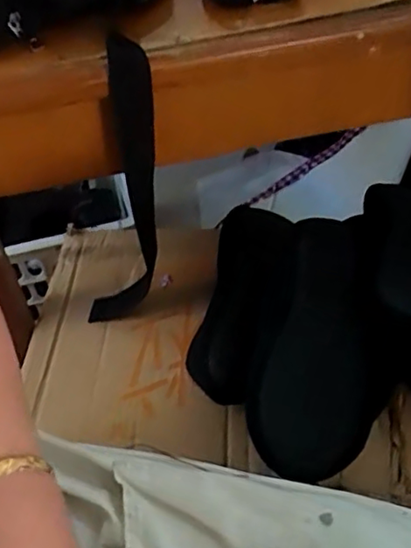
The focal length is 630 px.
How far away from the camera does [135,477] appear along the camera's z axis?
36.7 centimetres

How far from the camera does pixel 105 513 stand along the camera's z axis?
13.71 inches

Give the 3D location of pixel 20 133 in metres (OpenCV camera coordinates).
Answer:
(-0.143, -0.109, 0.485)

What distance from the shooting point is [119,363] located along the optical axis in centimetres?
61.8

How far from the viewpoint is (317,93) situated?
20.52 inches

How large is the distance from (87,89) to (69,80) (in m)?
0.015

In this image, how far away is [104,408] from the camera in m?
0.596

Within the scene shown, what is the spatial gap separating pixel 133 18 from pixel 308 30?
0.441ft

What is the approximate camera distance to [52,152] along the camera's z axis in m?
0.511

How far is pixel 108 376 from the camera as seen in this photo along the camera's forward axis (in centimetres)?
61.3

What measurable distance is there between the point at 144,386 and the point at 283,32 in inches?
13.25

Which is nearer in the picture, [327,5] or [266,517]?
[266,517]

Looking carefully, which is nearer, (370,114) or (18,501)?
(18,501)

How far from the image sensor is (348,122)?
564 mm

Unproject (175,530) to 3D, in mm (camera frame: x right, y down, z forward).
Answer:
(-16, 137, 339)

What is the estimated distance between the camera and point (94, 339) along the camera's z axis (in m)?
0.647

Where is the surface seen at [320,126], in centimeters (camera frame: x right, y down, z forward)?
(10.3, -13.3, 56.1)

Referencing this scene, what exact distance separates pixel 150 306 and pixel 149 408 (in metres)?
0.117

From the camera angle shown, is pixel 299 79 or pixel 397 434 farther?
pixel 397 434

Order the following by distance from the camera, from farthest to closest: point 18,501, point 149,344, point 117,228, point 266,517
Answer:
point 117,228 → point 149,344 → point 266,517 → point 18,501

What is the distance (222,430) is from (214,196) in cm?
63.4

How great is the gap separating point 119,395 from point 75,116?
26.5 cm

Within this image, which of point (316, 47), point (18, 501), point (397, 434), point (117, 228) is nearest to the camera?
point (18, 501)
